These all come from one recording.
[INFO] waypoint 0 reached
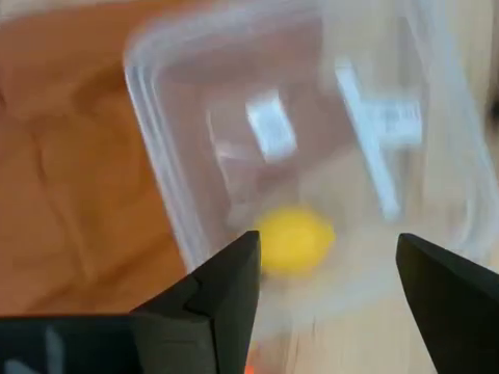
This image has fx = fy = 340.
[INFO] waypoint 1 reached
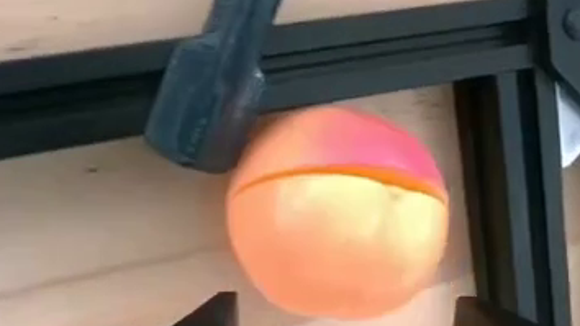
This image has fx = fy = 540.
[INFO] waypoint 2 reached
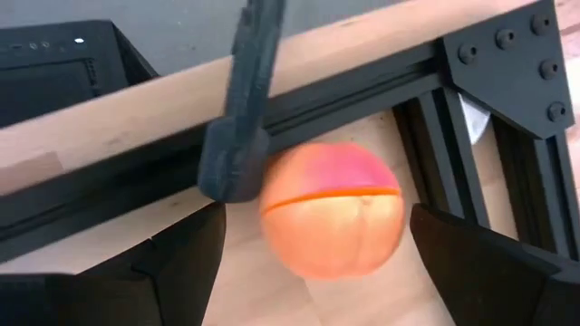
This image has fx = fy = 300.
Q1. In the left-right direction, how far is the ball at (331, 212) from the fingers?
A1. Right by 0.4 cm

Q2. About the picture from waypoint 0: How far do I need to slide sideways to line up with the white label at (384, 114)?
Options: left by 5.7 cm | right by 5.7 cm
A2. right by 5.7 cm

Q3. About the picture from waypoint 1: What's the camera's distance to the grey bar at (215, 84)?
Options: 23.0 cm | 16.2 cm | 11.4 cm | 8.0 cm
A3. 11.4 cm

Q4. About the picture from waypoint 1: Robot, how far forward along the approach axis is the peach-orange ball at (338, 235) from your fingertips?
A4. 0.9 cm

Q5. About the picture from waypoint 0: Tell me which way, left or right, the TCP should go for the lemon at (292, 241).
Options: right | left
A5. left

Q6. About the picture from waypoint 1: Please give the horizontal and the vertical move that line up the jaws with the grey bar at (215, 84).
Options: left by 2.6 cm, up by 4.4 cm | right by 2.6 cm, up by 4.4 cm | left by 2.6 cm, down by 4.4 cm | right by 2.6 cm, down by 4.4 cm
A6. left by 2.6 cm, up by 4.4 cm

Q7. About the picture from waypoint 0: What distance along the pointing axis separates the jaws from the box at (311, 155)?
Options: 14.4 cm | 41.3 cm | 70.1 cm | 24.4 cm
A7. 14.4 cm

